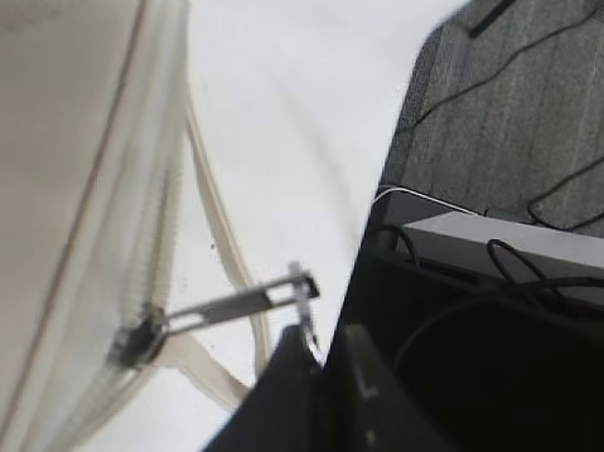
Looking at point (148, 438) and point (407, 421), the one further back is point (148, 438).
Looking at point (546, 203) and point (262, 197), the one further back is point (546, 203).
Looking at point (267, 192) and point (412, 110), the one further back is point (412, 110).
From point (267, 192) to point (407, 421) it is 0.181 meters.
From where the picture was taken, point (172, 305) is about 0.246 meters away.
